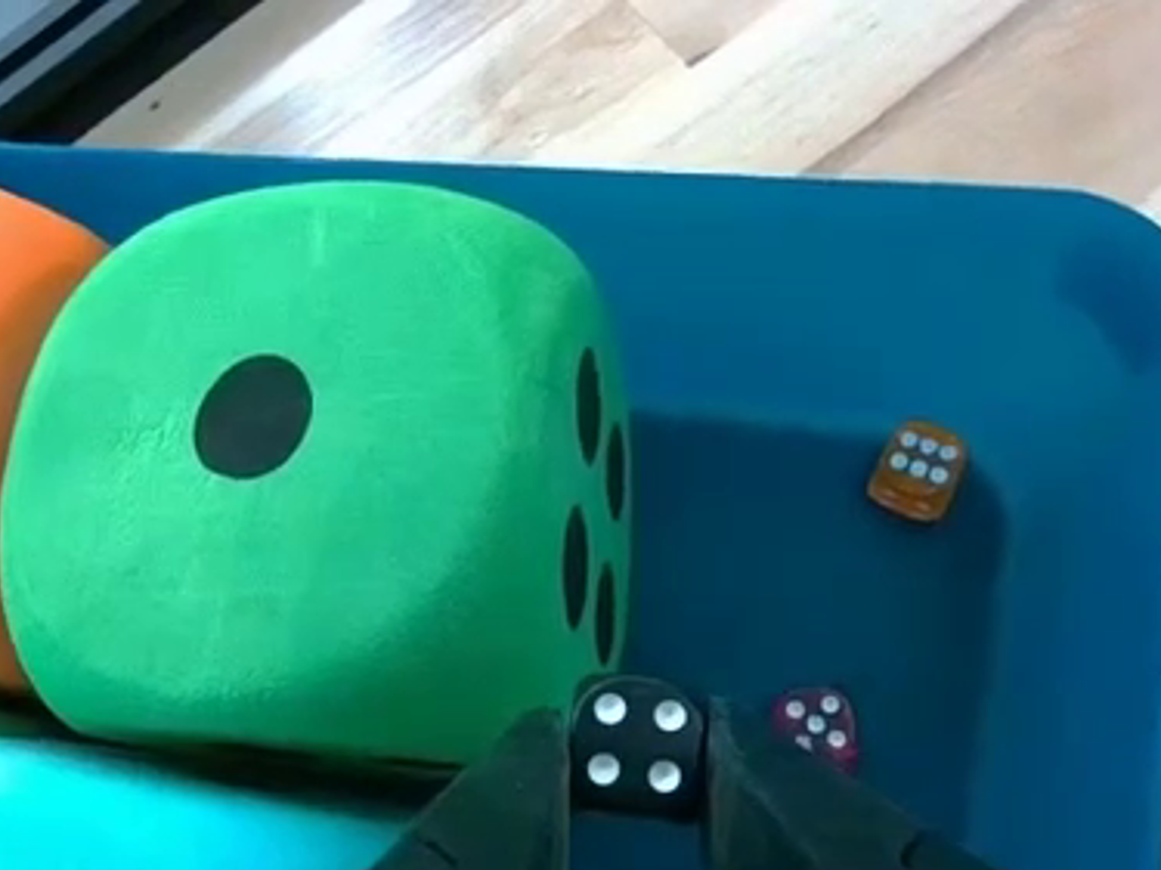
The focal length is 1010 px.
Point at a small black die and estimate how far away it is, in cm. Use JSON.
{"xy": [639, 747], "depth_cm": 9.9}
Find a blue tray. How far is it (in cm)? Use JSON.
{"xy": [1113, 404], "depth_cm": 14.6}
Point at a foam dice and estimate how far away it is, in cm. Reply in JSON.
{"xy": [320, 465], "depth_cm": 12.8}
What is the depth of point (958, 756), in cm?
17.8
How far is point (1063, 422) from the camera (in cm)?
16.3
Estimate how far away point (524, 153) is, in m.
0.231
